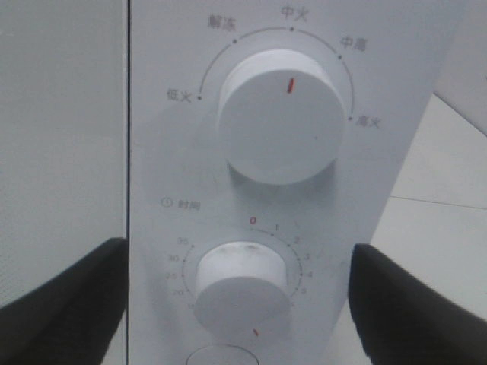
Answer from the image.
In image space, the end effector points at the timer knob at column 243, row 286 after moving down.
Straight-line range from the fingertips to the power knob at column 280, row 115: 5.0 cm.
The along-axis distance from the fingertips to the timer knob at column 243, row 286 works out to 0.9 cm.
